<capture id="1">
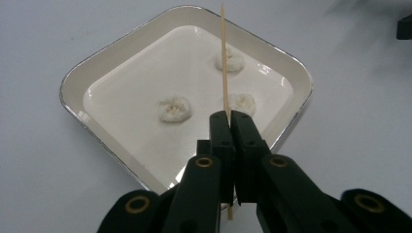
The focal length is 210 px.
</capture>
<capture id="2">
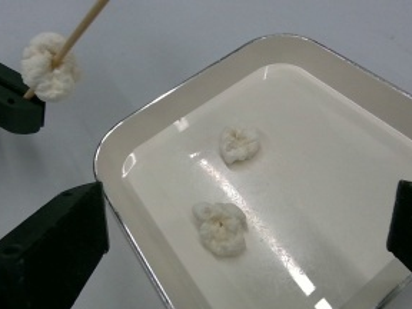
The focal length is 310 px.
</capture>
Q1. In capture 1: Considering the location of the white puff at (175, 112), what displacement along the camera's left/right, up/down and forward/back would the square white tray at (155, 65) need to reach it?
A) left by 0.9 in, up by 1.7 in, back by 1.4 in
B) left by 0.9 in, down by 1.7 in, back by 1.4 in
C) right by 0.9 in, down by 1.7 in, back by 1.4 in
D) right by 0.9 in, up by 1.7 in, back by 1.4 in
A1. C)

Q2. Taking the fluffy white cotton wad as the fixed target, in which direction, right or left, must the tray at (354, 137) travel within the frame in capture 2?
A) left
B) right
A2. A)

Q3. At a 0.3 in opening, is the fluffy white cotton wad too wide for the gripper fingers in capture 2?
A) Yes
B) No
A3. A)

